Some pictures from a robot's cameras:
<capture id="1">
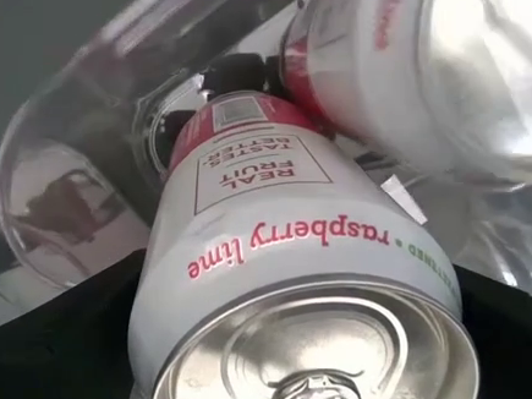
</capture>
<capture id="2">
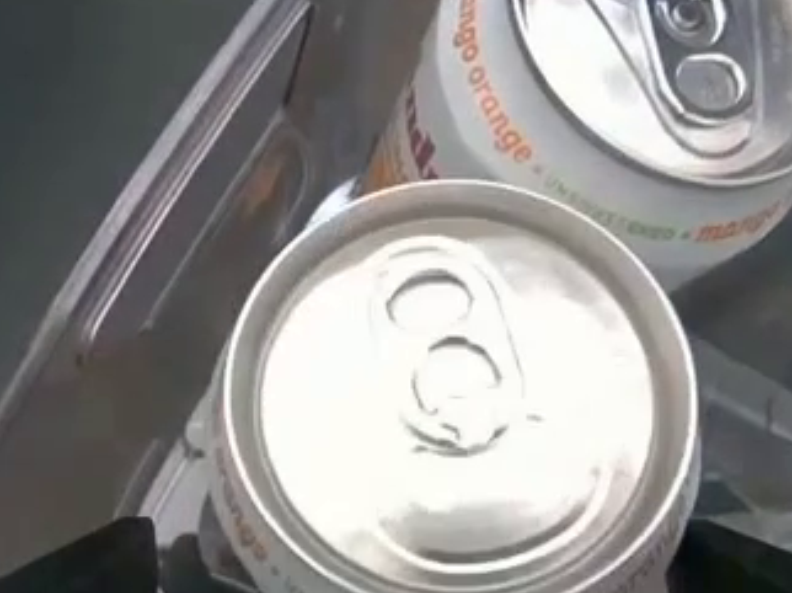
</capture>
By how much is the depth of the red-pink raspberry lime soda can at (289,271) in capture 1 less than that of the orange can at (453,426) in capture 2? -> 1.4 in.
